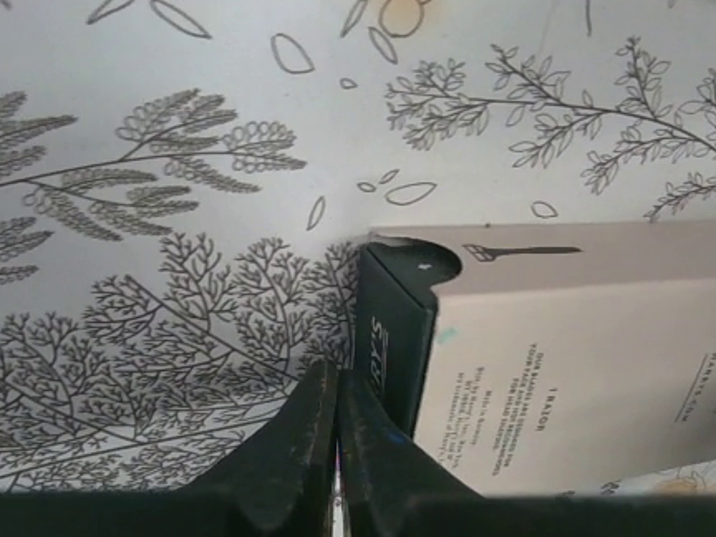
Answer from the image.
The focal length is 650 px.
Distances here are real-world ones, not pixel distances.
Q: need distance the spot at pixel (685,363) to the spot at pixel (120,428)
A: Estimated: 5.0 inches.
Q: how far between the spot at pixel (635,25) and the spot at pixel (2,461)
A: About 6.5 inches.
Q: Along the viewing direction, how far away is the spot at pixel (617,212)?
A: Roughly 6.5 inches from the viewpoint.
